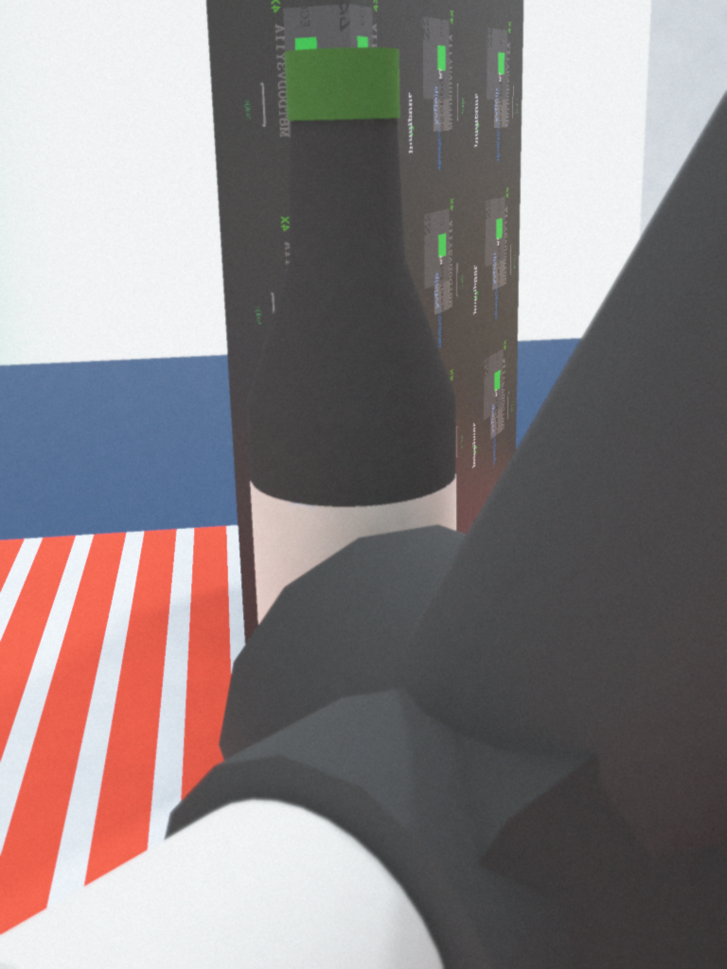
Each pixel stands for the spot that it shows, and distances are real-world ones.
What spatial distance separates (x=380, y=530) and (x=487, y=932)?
0.467 feet

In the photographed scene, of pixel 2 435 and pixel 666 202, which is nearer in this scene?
pixel 666 202

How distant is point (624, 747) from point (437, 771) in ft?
0.107

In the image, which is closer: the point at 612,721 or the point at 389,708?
the point at 612,721

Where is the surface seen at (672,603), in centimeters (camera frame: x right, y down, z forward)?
(4.6, 1.8, 17.2)

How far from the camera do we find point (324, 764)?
0.635ft

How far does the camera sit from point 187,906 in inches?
6.44

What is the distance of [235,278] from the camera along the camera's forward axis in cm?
41.1

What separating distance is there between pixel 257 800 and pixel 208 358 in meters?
4.728

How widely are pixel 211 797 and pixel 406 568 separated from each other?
0.078m

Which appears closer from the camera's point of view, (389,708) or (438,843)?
(438,843)

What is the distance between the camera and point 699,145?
17.1 centimetres

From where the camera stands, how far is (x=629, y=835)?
0.198 metres

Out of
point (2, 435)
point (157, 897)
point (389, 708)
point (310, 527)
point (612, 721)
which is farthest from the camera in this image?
point (2, 435)

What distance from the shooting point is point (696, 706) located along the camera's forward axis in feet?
0.586

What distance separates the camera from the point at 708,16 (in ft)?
17.198

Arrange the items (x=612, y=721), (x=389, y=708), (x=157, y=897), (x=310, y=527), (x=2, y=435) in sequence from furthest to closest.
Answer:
(x=2, y=435)
(x=310, y=527)
(x=389, y=708)
(x=612, y=721)
(x=157, y=897)

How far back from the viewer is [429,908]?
7.19 inches

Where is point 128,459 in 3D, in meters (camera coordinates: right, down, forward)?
(-0.705, -0.075, 3.421)

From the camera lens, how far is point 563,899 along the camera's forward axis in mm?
196

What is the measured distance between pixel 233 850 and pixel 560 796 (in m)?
0.054

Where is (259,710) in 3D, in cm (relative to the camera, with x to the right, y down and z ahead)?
(-2.4, 5.2, 26.1)

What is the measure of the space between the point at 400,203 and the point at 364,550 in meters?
0.097
